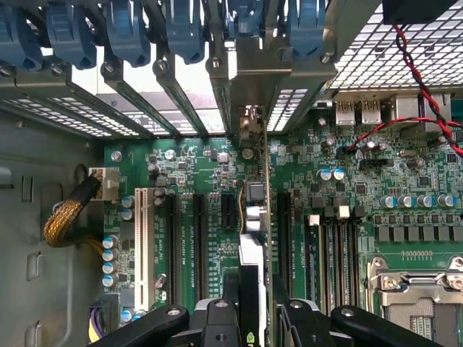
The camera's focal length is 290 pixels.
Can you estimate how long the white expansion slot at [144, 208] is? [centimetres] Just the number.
9
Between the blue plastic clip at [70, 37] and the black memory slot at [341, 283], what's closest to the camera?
blue plastic clip
